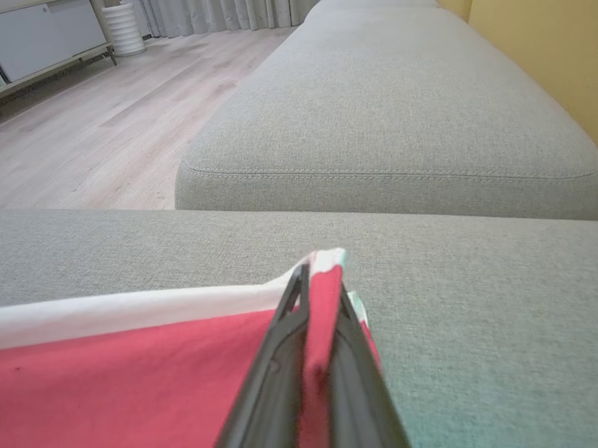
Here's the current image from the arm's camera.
Q1. Estimate the camera's range to the surface at (x=353, y=60). [m] Return JSON.
A1. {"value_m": 0.573}

Q2. What's the camera depth reading for the surface at (x=536, y=18) in m? Return JSON.
A2. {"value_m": 0.599}

Q3. Let me know the depth of the surface at (x=479, y=393). [m] Return JSON.
A3. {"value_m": 0.119}

